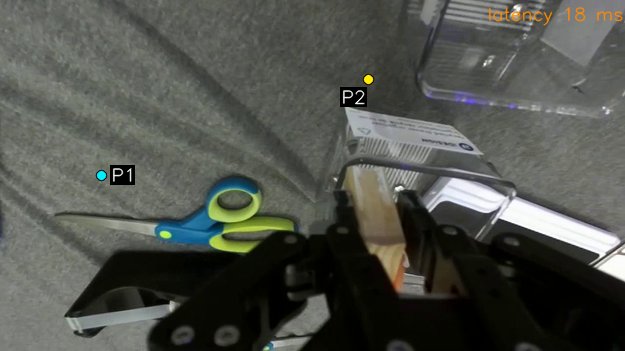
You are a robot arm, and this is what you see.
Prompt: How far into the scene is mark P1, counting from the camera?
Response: ~11.0in

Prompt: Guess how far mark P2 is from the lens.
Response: ~9.2in

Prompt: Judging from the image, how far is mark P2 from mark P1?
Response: ~8.5in

